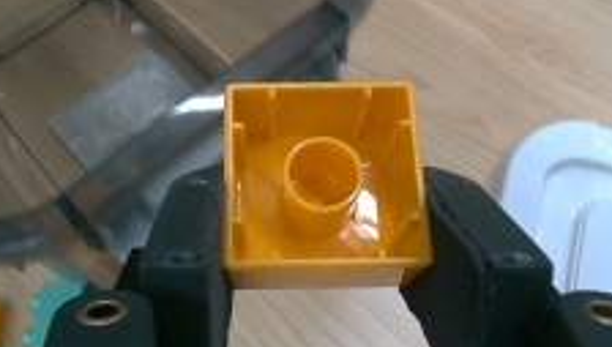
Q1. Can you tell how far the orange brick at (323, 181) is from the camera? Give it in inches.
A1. roughly 4.4 inches

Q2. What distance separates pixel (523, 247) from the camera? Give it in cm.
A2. roughly 7.6 centimeters

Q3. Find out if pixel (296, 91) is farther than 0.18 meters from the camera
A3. nope

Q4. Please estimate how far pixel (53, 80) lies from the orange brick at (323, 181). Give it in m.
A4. roughly 0.266 meters

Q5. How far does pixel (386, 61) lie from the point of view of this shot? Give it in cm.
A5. roughly 32.6 centimeters

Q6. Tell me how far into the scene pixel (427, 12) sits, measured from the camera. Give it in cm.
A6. roughly 34.1 centimeters

